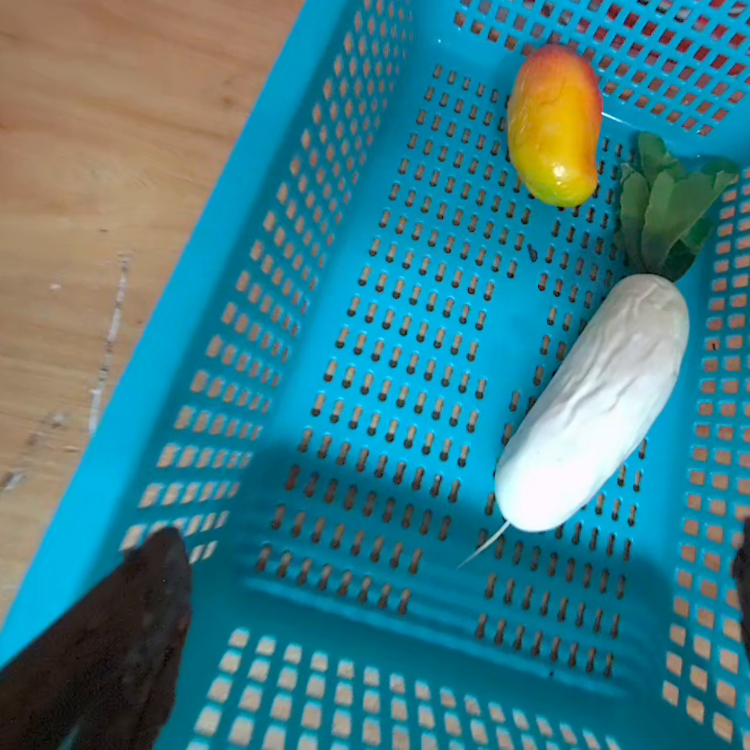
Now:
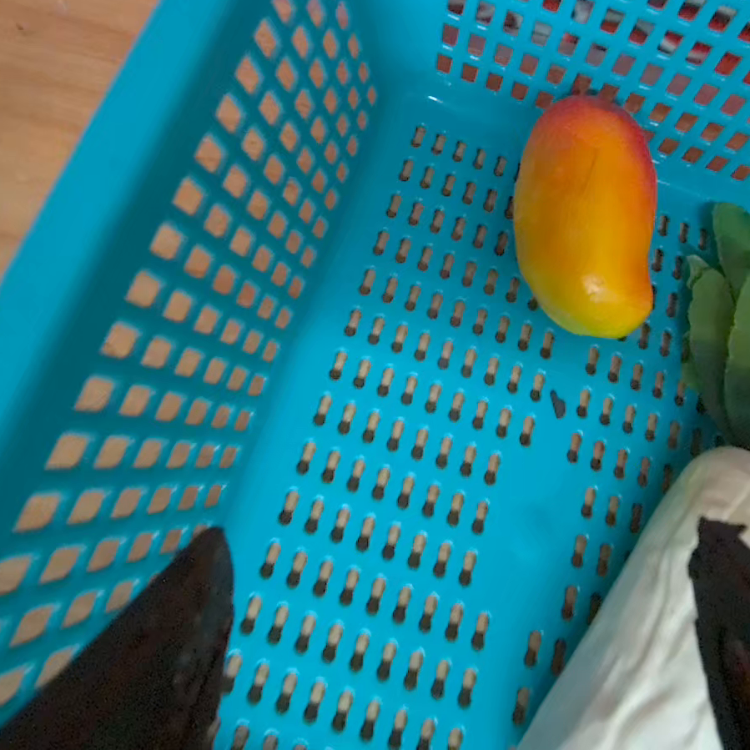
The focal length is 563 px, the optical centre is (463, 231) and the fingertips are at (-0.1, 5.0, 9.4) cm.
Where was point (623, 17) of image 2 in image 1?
out of view
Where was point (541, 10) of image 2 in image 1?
out of view
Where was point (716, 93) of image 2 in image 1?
[641, 48]
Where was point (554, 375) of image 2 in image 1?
[530, 234]
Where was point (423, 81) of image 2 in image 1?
[444, 32]
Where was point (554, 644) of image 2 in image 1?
[528, 399]
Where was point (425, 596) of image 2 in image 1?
[445, 365]
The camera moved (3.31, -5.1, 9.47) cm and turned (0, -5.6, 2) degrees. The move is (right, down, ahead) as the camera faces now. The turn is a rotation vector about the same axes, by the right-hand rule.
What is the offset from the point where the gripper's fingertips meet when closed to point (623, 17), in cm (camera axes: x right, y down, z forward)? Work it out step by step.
Same point in image 1: out of view, so can't triangulate
Depth ≈ 19.7 cm
Right of the camera ≈ 5.6 cm
Down from the camera ≈ -7.0 cm
From the fingertips = (right, down, depth) - fingertips = (5.6, -7.0, 19.7) - (-0.1, 5.0, 9.4) = (5.7, -12.0, 10.3) cm
Would the fingertips close on that exact spot? no
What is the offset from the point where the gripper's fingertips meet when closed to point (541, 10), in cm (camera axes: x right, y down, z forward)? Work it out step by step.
Same point in image 1: out of view, so can't triangulate
Depth ≈ 19.7 cm
Right of the camera ≈ 2.7 cm
Down from the camera ≈ -7.3 cm
From the fingertips = (right, down, depth) - fingertips = (2.7, -7.3, 19.7) - (-0.1, 5.0, 9.4) = (2.8, -12.3, 10.3) cm
Would the fingertips close on that exact spot? no
